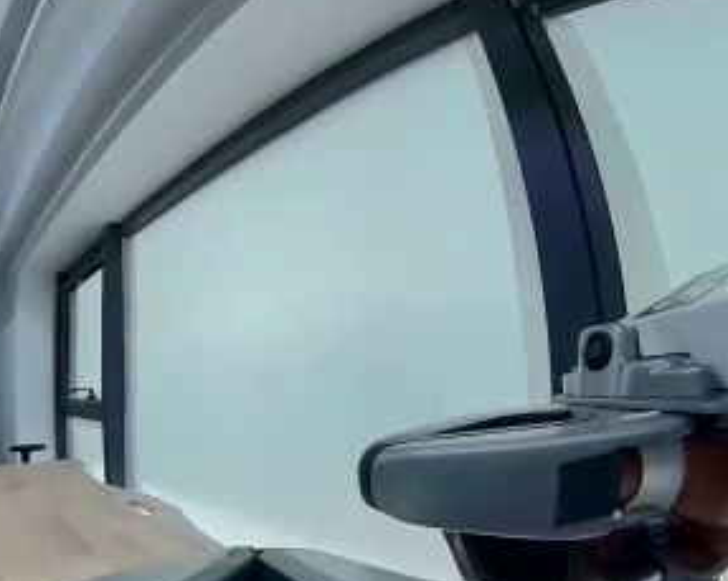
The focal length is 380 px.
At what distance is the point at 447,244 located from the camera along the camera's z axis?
819 mm

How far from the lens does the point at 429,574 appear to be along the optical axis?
0.688 m

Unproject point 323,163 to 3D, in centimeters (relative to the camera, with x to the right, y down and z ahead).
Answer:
(-9.8, -34.0, 102.8)

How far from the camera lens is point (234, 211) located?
3.907 feet

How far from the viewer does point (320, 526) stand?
83.5 centimetres

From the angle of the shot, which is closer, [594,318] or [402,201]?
[594,318]

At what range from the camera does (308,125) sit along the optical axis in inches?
42.44

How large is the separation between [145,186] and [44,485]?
44.82 inches

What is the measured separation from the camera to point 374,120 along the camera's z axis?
0.963 metres

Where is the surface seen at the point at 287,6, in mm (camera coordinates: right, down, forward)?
(-126, -623, 754)

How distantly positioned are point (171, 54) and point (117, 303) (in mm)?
1106

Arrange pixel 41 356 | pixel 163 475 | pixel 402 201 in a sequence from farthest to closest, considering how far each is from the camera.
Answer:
pixel 41 356 > pixel 163 475 > pixel 402 201

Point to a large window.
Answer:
(298, 310)

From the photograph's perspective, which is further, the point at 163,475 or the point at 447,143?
the point at 163,475

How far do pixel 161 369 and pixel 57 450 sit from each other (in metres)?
1.366

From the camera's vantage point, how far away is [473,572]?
139 mm

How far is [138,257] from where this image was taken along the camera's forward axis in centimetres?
151.8

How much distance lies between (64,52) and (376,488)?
1366mm
